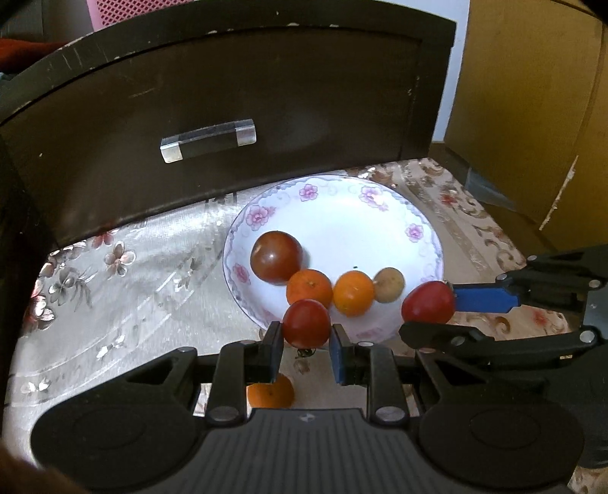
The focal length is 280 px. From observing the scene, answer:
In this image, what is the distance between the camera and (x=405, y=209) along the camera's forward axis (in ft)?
0.827

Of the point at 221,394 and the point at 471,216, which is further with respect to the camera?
the point at 471,216

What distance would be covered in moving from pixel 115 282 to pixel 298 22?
0.967 feet

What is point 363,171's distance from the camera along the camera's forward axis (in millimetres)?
313

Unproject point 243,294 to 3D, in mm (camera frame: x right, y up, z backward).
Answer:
(-46, -22, -200)

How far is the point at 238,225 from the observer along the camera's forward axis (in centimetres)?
24.0

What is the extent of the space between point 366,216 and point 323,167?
82 mm

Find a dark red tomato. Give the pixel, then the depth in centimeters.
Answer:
(276, 256), 20.8 centimeters

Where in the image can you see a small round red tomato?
[306, 323]

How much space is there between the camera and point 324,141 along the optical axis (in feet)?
0.928

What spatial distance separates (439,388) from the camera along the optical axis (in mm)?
67

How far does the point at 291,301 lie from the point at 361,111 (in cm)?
21.0

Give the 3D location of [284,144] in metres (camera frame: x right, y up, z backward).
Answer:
(-0.023, 0.122, -0.271)

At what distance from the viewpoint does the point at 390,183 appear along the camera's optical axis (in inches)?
12.35

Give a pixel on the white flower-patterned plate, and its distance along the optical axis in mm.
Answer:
(342,224), 268 mm

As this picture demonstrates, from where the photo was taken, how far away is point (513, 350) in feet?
0.280

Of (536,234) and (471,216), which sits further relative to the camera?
(536,234)

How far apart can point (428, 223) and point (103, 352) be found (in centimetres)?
30.8

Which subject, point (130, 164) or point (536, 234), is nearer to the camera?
point (130, 164)

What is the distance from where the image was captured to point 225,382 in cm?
7.4

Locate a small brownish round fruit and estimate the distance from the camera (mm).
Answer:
(389, 284), 206 mm
